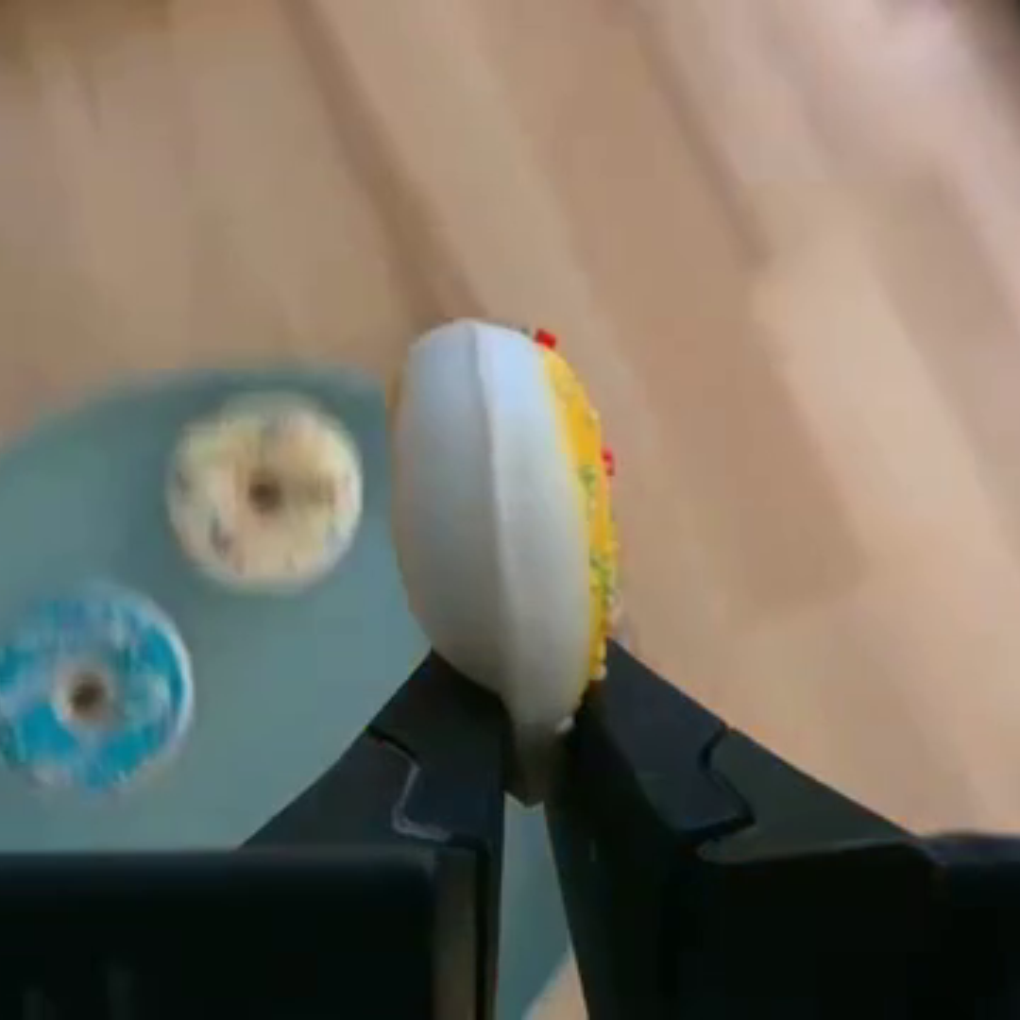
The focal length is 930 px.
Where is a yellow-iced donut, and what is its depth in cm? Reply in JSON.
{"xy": [511, 519], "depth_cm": 8.4}
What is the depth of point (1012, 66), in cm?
31.1
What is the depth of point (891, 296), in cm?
28.7
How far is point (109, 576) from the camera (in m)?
0.24
